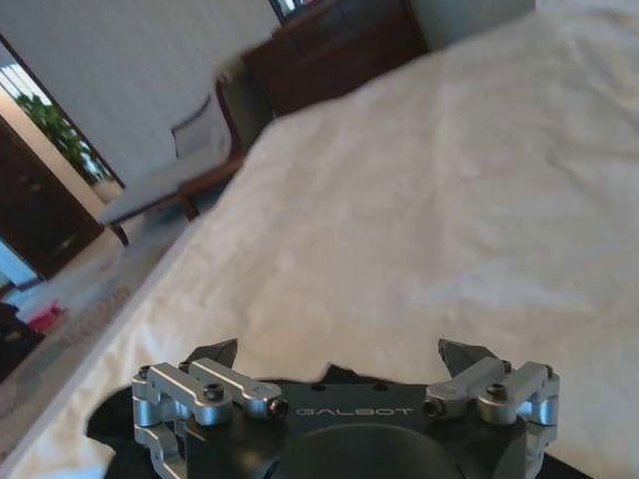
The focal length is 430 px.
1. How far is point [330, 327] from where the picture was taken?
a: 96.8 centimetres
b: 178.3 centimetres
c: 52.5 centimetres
c
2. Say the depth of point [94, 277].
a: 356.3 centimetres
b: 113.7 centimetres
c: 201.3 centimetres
a
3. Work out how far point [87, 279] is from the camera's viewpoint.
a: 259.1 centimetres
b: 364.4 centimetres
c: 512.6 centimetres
b
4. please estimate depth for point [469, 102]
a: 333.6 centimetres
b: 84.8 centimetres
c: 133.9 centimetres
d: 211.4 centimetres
b
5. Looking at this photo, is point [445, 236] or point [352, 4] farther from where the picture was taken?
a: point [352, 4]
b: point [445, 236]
a
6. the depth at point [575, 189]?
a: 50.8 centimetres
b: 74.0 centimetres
a
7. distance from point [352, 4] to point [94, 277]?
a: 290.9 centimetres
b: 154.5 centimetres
a
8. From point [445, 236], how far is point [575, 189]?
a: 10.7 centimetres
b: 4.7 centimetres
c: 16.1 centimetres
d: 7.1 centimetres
c
